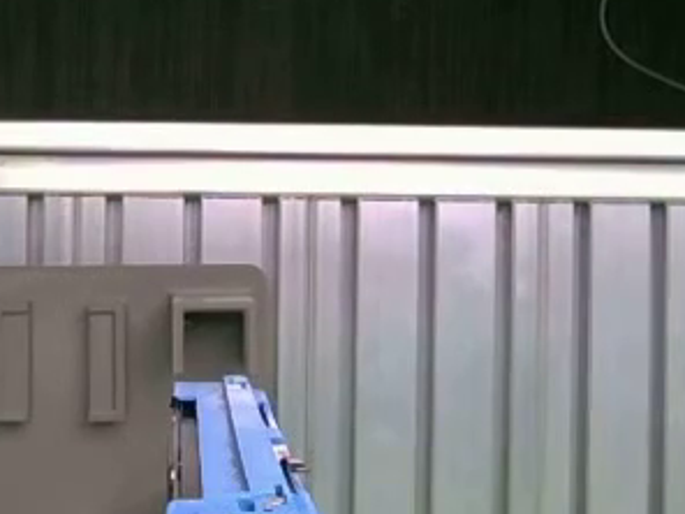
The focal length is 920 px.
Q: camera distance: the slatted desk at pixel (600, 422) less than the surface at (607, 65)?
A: Yes
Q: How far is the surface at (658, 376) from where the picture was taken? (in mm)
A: 508 mm
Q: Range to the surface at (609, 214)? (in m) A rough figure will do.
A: 0.50 m
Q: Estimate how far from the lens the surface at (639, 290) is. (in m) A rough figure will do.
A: 0.50 m
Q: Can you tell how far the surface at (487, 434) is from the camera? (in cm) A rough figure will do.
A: 49 cm
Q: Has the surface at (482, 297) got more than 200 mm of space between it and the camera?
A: Yes
